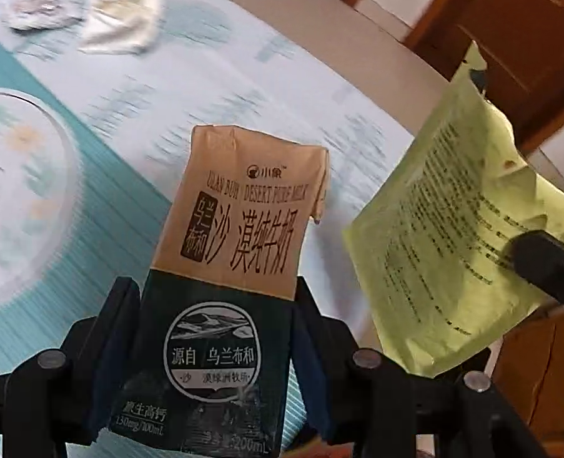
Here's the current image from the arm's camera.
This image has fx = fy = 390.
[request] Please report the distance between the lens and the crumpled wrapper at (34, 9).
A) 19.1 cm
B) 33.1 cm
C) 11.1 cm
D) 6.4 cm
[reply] B) 33.1 cm
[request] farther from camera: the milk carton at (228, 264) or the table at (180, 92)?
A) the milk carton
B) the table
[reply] B) the table
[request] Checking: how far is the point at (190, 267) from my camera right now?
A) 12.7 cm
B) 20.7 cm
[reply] A) 12.7 cm
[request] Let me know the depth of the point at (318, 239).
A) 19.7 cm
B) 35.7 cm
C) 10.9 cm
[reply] B) 35.7 cm
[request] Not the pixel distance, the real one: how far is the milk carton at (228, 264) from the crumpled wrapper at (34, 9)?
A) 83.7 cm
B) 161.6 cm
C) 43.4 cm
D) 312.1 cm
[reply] C) 43.4 cm
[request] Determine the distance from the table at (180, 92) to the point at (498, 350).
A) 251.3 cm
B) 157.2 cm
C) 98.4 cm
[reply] B) 157.2 cm
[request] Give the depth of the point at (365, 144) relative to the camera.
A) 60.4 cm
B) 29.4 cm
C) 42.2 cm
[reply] C) 42.2 cm
